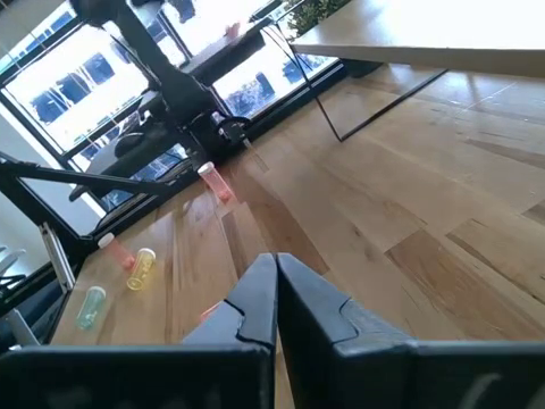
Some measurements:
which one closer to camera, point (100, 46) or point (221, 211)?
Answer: Point (221, 211).
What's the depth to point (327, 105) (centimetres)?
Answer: 66.3 cm.
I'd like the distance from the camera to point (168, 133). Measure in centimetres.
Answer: 105.6 cm.
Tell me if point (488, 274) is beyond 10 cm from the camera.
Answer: Yes.
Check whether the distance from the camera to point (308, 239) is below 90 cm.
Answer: Yes.
